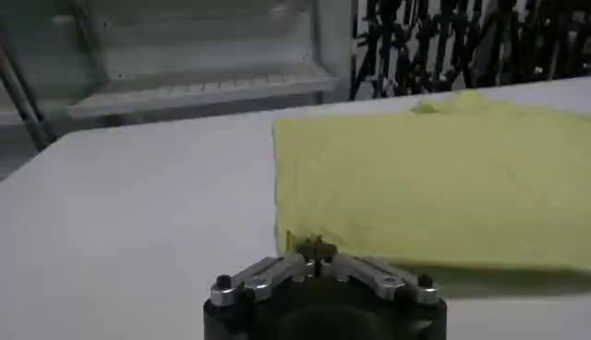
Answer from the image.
The actual distance between the spot at (222, 110) and the spot at (162, 102) is close to 0.407 meters.
The camera sees the spot at (162, 102) at a depth of 1.014 meters.
The distance from the spot at (56, 245) to the shirt at (434, 186) is 0.403 meters.
The depth of the spot at (471, 129) is 0.481 meters.
In camera coordinates, the shirt at (434, 186) has a depth of 0.349 meters.
The spot at (556, 191) is at a depth of 0.329 meters.
Measured from the camera, the spot at (222, 110) is 1.404 meters away.
Between the spot at (78, 83) and the spot at (416, 141), the one that lies farther from the camera is the spot at (78, 83).
